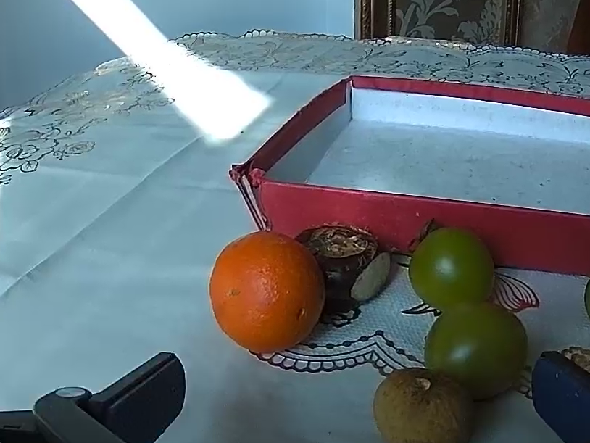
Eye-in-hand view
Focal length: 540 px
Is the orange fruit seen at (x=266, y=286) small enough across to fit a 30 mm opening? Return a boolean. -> False
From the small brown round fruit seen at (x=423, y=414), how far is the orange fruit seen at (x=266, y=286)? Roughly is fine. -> ~68 mm
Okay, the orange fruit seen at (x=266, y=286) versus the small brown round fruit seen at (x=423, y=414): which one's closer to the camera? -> The small brown round fruit is nearer the lens.
